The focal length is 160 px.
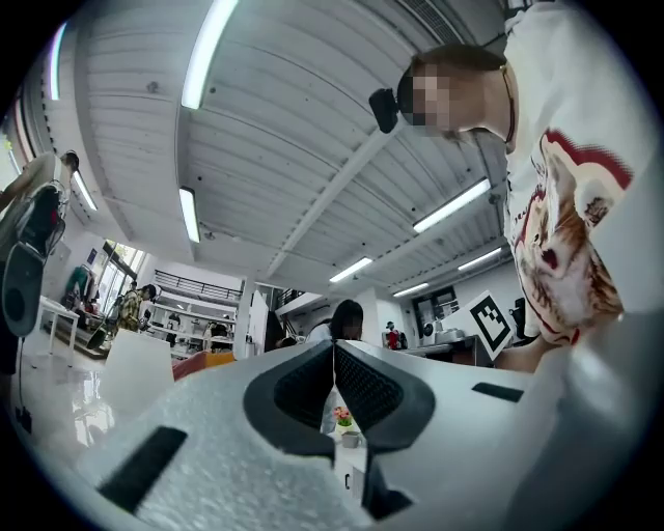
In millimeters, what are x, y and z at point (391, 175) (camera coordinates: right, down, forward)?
(780, -1165, 1824)

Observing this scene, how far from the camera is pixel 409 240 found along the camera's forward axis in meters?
3.069

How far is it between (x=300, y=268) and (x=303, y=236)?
4.160ft

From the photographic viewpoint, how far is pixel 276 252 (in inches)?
131.57

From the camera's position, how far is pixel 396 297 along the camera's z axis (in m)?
5.650

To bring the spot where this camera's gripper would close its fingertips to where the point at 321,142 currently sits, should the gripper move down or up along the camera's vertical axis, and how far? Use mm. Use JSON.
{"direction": "up", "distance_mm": 1394}

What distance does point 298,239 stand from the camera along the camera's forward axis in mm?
2691

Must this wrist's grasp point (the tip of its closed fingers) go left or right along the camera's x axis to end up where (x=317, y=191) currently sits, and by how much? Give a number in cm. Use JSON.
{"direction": "left", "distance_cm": 20.4}

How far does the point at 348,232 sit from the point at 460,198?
1.867 m

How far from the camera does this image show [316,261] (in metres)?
3.734

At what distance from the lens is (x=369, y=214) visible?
2.450 metres

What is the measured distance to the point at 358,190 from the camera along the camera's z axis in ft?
6.716

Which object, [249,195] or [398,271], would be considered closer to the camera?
[249,195]

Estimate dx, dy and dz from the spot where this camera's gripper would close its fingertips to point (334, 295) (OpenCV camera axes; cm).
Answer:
(7.6, 100.3, 519.6)

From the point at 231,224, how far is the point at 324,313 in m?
4.639

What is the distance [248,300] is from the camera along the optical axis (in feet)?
11.646

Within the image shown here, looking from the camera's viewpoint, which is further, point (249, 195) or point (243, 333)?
point (243, 333)

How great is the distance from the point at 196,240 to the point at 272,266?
5.844 feet

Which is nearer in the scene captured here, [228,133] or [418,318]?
[228,133]

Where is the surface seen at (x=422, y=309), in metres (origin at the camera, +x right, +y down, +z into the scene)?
(3.702, 1.853, 5.755)

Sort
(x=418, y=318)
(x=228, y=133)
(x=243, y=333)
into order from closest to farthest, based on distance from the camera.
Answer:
(x=228, y=133), (x=243, y=333), (x=418, y=318)

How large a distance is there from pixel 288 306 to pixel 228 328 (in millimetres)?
3045

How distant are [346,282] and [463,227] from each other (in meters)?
3.434

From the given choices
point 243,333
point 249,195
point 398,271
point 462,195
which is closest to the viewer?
point 462,195

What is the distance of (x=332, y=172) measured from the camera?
1807 mm

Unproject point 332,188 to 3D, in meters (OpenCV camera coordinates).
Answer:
(0.005, -0.958, 1.851)

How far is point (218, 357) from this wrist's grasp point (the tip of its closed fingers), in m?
2.173
